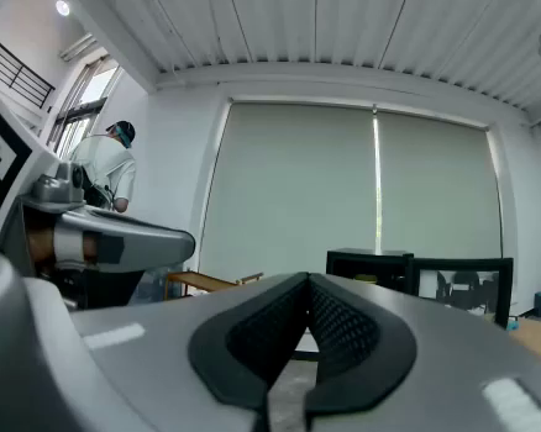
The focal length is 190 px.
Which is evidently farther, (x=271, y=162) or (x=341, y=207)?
(x=271, y=162)

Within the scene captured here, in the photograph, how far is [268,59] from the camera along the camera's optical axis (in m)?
1.652

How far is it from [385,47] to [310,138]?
4.076 ft

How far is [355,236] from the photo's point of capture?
1.624 meters

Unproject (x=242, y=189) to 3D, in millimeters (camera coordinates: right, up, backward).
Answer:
(-282, 262, -1882)

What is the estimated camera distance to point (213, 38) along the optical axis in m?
1.440

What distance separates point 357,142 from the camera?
1.683 metres

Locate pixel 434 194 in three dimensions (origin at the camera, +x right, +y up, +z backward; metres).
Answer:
(1.678, 0.167, -1.470)

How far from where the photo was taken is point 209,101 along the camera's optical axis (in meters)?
1.862

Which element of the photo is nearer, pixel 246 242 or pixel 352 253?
pixel 352 253

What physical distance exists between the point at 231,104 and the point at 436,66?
243.3cm

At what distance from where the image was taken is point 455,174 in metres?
1.417

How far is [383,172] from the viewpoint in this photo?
160.5cm

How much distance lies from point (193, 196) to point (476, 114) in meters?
3.452

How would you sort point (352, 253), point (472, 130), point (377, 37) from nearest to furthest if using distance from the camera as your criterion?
point (352, 253) < point (377, 37) < point (472, 130)

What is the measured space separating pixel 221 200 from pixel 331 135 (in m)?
1.330

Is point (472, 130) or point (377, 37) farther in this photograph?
point (472, 130)

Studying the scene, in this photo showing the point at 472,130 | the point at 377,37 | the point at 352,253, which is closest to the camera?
the point at 352,253

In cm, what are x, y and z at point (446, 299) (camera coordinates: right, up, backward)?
(60.6, -33.6, -47.8)

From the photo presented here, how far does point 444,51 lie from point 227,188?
2.659 meters

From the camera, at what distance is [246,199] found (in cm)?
186.6

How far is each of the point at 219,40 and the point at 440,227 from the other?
120.61 inches

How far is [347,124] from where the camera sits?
67.75 inches
